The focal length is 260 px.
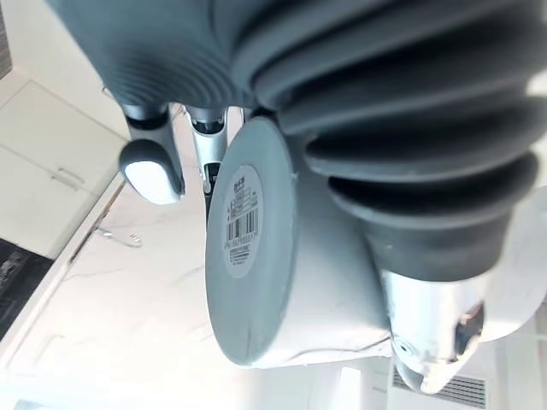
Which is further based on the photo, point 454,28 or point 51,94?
point 51,94

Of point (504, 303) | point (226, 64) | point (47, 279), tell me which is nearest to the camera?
point (226, 64)

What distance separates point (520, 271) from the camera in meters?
0.09

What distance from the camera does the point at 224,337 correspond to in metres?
0.10

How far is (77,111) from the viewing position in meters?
1.43

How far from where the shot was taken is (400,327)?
78 mm

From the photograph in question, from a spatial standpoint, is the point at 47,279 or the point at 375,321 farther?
the point at 47,279

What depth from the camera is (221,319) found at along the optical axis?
0.342 feet

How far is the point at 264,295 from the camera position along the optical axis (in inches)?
3.10

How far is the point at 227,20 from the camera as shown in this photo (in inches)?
2.13

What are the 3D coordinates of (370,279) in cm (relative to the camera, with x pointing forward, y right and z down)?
(7.8, 2.7, 2.0)

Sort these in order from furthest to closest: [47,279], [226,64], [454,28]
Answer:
[47,279] → [226,64] → [454,28]

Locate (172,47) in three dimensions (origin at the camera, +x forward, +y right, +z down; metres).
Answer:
(0.064, -0.027, -0.041)

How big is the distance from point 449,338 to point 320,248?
4.6cm

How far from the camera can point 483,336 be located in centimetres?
8.5

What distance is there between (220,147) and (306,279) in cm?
12.1

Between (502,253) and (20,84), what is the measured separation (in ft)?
6.54

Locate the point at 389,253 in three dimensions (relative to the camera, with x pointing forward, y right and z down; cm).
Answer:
(6.8, 2.9, 1.1)

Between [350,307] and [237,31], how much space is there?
7.8 cm

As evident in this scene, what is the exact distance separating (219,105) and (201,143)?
83mm

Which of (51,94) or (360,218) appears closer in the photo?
(360,218)

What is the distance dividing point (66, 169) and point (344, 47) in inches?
69.27

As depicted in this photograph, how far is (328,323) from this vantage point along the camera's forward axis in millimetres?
77
